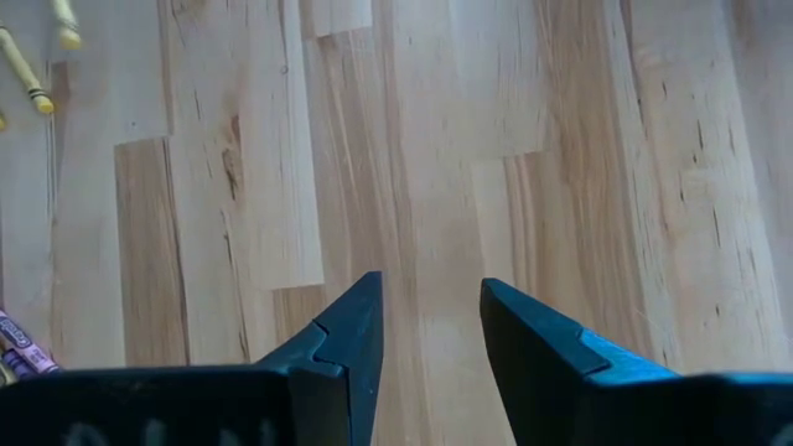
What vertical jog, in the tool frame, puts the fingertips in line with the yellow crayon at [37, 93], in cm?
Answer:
Up: 4.3 cm.
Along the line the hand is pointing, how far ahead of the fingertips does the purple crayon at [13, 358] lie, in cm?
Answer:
Roughly 10.6 cm.
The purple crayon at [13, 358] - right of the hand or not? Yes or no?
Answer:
No.
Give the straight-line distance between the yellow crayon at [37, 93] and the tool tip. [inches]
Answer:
Roughly 12.5 in.
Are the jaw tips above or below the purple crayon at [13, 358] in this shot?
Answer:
Above.
